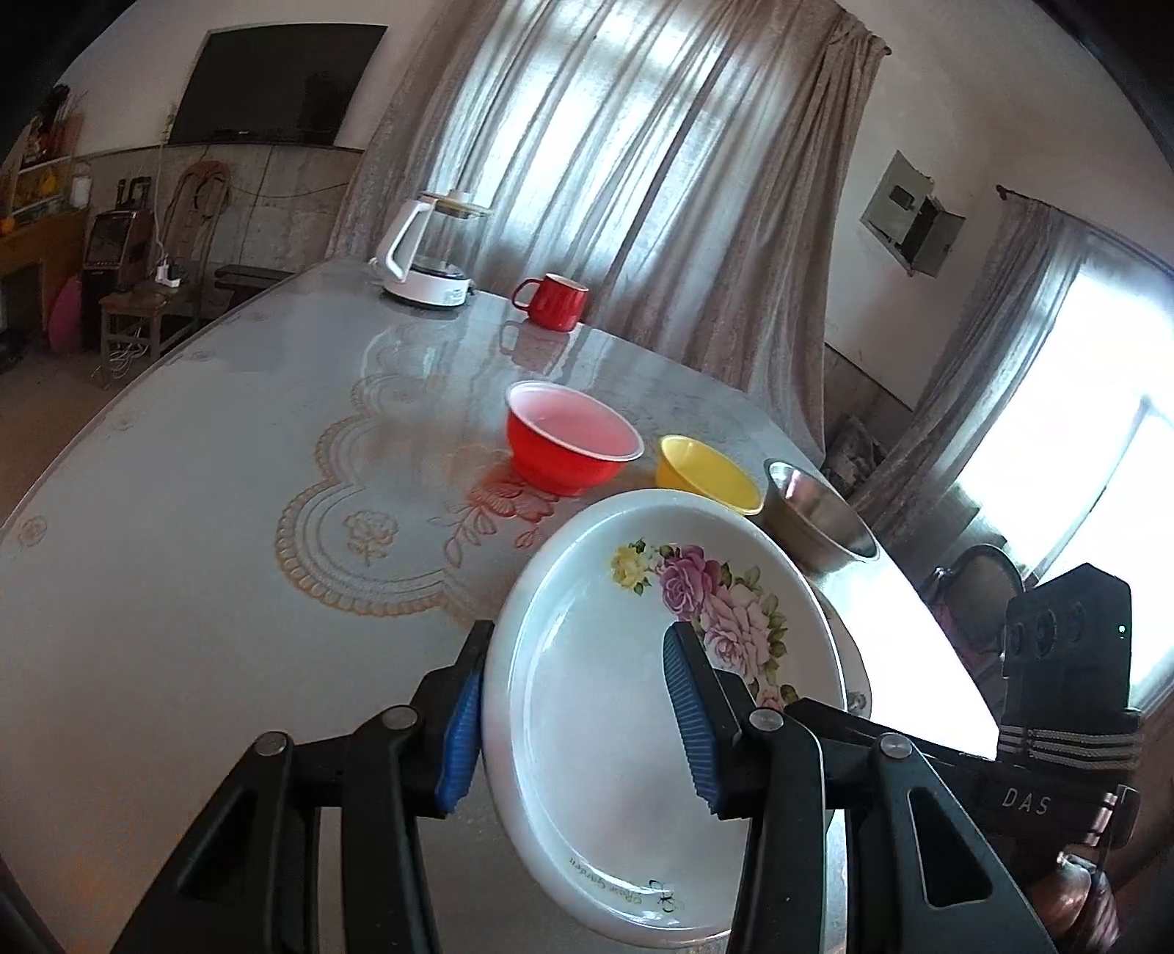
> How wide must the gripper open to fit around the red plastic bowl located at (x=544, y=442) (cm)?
8.5 centimeters
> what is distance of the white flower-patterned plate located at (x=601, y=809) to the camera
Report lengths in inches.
4.2 inches
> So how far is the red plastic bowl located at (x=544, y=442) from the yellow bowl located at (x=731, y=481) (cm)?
22.2 centimeters
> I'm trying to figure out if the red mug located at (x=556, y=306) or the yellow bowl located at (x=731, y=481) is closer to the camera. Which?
the yellow bowl
